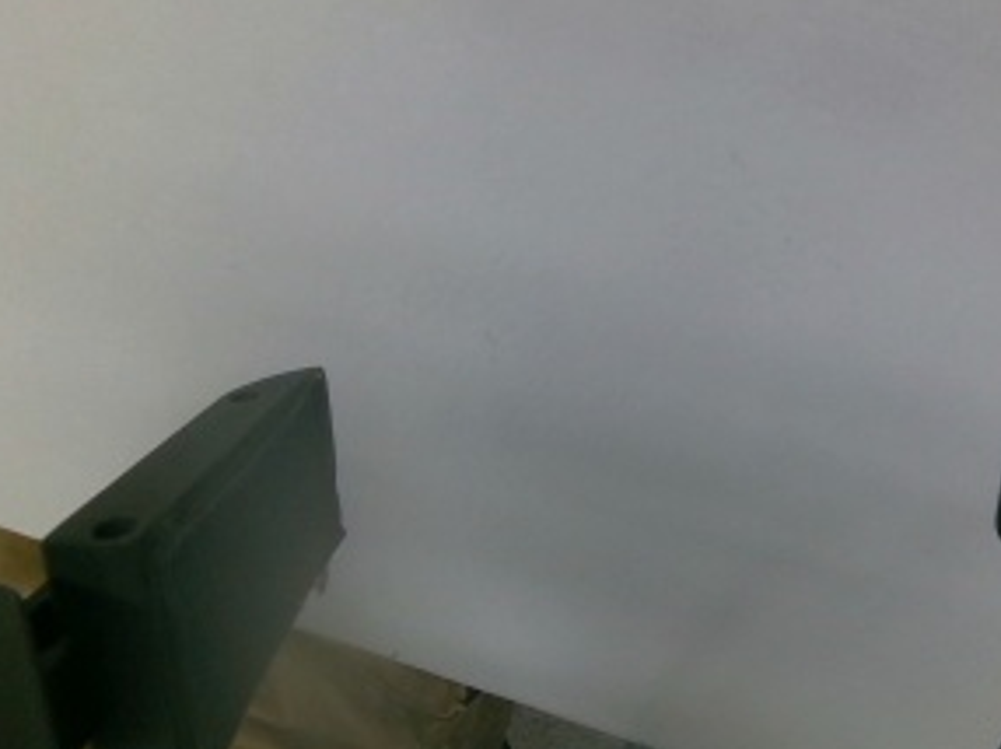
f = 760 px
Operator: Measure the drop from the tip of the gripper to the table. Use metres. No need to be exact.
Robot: 0.12 m
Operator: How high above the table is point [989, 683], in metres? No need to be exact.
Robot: 0.00 m
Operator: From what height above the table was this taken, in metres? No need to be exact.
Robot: 0.22 m
